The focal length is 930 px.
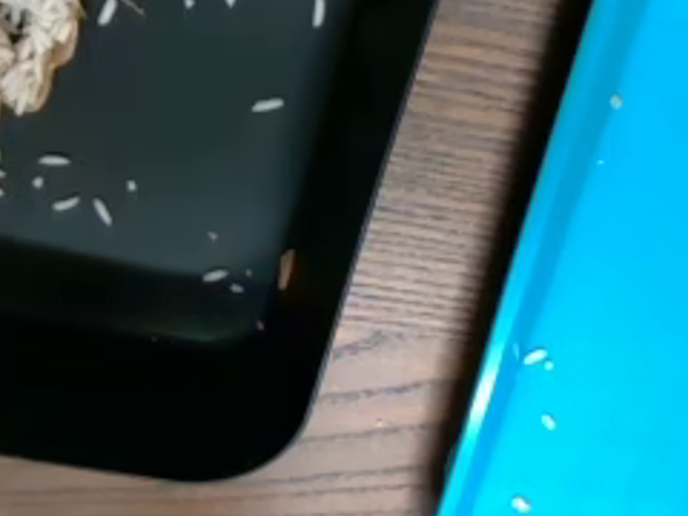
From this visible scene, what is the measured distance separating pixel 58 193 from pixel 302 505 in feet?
0.38

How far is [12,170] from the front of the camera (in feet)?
0.69

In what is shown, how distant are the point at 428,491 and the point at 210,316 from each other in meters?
0.09

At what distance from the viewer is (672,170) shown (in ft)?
0.72

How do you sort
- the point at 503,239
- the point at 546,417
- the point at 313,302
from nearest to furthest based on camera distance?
the point at 313,302
the point at 503,239
the point at 546,417

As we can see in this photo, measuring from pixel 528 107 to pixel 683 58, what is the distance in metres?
0.04

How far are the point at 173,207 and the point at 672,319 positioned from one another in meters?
0.13

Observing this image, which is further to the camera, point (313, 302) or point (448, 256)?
point (448, 256)

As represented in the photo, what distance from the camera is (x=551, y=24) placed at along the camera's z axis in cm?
20.5

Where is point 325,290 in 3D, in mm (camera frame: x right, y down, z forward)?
(-4, 7, 195)

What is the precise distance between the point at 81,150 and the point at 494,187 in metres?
0.10

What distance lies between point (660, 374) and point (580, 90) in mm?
90

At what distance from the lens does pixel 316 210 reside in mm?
209

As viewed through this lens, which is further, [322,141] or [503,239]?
[503,239]

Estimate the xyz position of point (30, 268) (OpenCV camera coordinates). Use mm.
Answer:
(-74, 2, 224)

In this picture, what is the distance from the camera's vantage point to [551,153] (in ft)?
0.68

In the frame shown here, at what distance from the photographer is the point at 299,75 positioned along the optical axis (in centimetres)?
20.4

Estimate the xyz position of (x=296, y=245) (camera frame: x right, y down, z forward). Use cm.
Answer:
(-1.1, -0.3, 21.9)

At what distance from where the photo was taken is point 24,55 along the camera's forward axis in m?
0.20

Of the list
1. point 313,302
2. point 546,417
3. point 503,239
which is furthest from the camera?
point 546,417

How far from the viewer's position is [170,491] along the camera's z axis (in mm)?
265

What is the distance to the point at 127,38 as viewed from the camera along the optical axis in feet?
0.65
